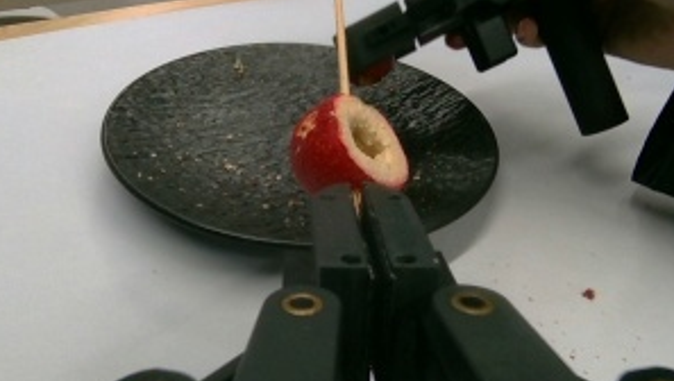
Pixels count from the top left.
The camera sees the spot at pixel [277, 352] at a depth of 6.0 cm.
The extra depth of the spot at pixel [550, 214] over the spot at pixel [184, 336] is 8.4 cm.
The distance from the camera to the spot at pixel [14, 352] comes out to 16.2 cm.
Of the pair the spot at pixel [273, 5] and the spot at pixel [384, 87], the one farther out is the spot at pixel [273, 5].
